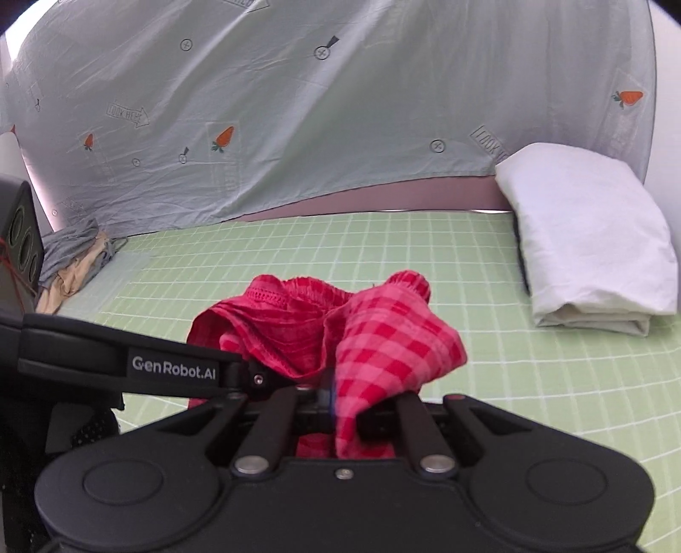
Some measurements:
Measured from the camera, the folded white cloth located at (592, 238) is 32 cm away.
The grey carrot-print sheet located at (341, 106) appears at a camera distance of 51 cm.
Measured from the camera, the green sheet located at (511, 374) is 29 cm away.
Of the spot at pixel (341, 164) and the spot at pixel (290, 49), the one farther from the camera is the spot at pixel (341, 164).
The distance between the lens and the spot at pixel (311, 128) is 54 cm.
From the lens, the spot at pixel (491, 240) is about 49 cm away.
